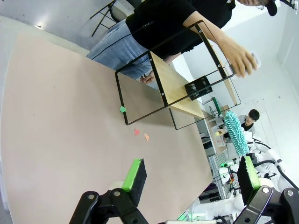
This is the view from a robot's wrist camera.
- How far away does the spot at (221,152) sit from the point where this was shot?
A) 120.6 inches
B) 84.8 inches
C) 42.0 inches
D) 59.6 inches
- B
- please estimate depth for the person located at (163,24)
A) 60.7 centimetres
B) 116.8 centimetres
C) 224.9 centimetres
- A
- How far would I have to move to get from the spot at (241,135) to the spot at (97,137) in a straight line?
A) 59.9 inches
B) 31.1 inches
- B
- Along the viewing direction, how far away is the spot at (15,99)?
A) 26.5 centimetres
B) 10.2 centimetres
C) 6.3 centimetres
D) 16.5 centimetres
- A
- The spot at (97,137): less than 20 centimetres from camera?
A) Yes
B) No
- B
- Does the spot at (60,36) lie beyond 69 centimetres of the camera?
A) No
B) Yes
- B
